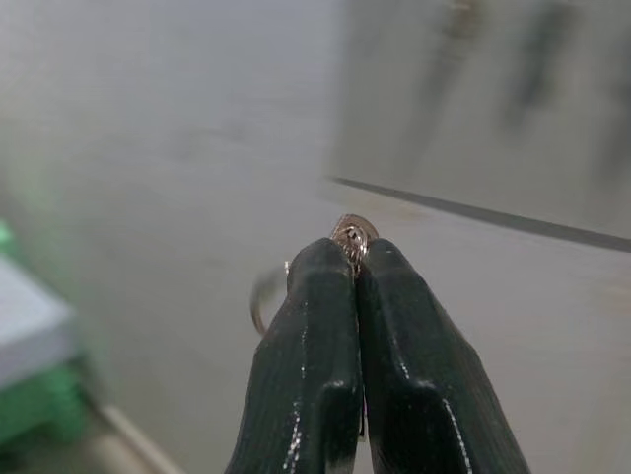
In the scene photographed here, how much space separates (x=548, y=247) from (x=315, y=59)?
26.2cm

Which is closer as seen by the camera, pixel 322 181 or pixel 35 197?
pixel 322 181

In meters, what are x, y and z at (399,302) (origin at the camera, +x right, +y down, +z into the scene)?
(0.014, 0.011, 0.068)

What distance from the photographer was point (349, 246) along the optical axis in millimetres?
97

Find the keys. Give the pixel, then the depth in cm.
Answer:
[352, 236], 10.1 cm

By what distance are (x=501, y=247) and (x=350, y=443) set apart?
11.55 inches

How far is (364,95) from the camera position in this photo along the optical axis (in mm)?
356

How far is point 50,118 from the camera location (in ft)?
2.728

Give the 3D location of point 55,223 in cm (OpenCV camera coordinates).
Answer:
(-60.9, -2.7, 92.8)

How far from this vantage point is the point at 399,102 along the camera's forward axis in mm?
335

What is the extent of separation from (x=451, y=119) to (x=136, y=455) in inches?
41.16

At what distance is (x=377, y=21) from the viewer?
1.076 feet

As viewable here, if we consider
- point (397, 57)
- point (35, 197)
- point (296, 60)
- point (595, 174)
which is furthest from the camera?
point (35, 197)

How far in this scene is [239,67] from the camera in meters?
0.446

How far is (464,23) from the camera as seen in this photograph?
283 mm

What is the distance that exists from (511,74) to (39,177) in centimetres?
100.2

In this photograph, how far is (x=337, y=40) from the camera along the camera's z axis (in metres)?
0.360
